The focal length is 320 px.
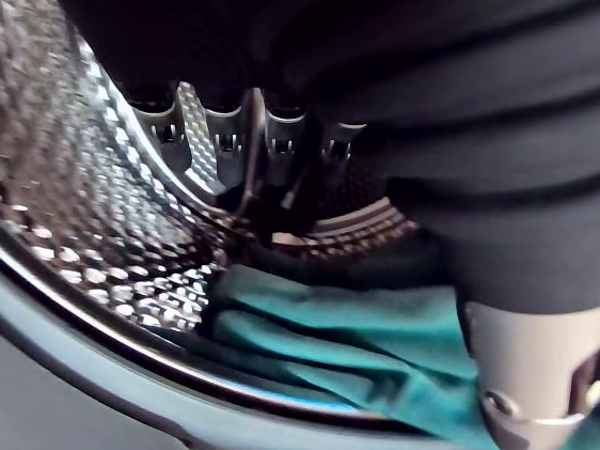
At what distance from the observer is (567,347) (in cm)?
9.9

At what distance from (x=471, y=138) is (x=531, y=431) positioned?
0.434 ft

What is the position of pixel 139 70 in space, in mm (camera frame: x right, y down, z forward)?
(-47, -45, 93)

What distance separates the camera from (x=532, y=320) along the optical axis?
3.84 inches

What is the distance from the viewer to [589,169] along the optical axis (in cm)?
6.4

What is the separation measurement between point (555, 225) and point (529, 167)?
0.057 feet

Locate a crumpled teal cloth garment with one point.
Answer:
(348, 331)

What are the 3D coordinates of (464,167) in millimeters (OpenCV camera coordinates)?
(36, -13, 72)

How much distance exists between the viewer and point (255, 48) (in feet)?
0.26

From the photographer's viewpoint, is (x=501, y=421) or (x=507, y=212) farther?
(x=501, y=421)

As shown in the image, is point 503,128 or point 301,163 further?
point 301,163

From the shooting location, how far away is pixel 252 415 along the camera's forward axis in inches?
5.53

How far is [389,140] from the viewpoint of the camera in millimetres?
75

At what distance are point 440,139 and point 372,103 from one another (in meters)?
0.02

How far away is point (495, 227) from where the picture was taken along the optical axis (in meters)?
0.08

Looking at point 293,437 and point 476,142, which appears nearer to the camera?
point 476,142

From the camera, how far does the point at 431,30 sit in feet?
0.19

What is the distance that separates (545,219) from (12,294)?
0.599 ft
